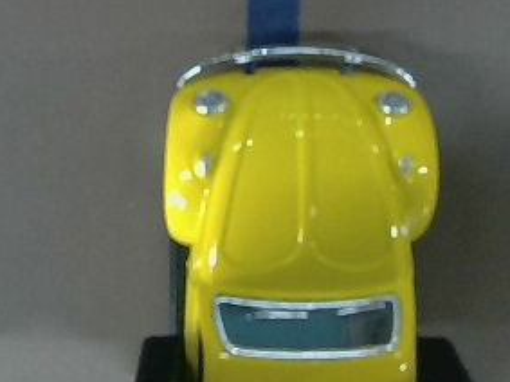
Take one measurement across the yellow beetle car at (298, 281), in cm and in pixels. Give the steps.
Real span: about 3.7 cm
Opposite edges: (186, 281), (413, 281)
Span in pixels = 413 - 186 = 227 px
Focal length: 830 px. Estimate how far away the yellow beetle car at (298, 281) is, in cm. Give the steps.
Depth = focal length * real span / span in pixels = 830 * 3.7 / 227 = 13.5 cm
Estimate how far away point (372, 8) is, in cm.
16.0
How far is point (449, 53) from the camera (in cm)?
16.2
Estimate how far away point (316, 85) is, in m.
0.14
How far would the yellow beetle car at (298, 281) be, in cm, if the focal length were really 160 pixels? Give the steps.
Depth = focal length * real span / span in pixels = 160 * 3.7 / 227 = 2.6 cm
